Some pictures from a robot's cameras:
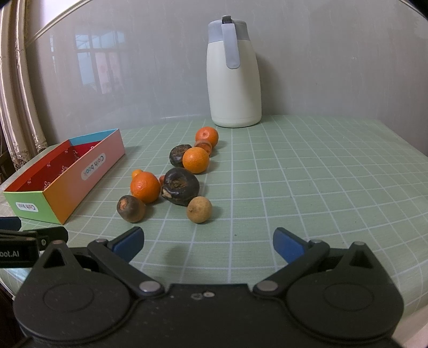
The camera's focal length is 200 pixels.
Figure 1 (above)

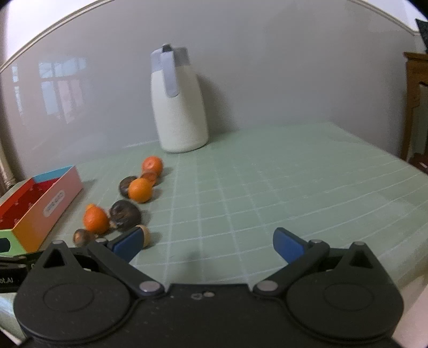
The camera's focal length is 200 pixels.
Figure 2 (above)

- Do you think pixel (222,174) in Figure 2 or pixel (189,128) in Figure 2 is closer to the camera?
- The closer one is pixel (222,174) in Figure 2.
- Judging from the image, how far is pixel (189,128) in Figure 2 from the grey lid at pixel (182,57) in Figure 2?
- approx 170 millimetres
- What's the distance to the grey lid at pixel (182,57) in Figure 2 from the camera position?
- I'd say 380 millimetres.
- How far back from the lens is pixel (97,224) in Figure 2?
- 220 millimetres, roughly.
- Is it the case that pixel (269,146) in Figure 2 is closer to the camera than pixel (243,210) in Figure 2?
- Nope.
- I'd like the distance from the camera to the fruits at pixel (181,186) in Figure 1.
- Depth: 220 millimetres.
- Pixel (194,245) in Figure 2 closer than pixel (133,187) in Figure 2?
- Yep.
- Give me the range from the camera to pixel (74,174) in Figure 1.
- About 246 millimetres.
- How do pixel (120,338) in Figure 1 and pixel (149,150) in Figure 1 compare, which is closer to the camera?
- Pixel (120,338) in Figure 1, it seems.
